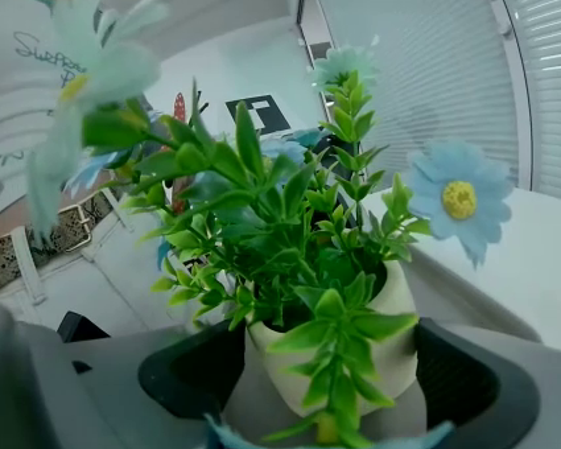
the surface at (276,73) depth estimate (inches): 76.9
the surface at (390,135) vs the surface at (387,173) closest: surface at (390,135)
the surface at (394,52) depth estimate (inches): 21.4
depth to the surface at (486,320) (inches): 3.6
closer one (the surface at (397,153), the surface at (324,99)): surface at (397,153)
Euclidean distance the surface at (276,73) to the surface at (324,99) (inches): 24.2
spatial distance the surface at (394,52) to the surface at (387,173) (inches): 24.9
